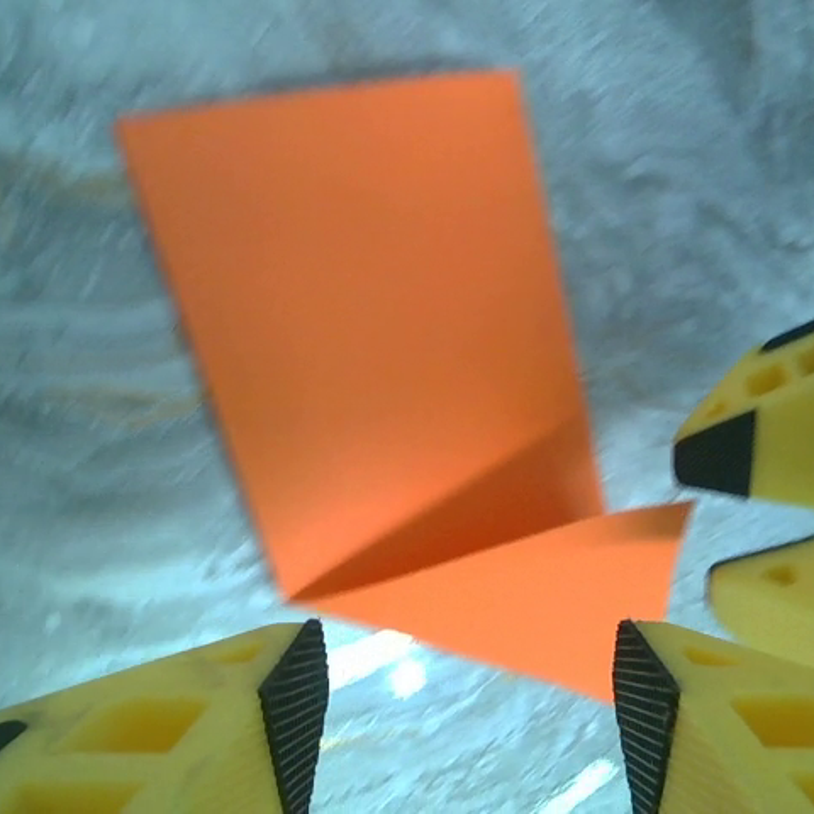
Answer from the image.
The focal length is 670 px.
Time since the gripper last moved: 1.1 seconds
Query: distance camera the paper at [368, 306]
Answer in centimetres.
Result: Estimated at 15.0cm.
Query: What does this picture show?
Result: A folded orange sheet lies on a shiny, streaky grey-blue surface, with yellow and black gripper fingers around the bottom and right edges.
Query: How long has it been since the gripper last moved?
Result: 1.1 seconds
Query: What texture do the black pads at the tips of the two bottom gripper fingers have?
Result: They are ridged, with many fine parallel lines.
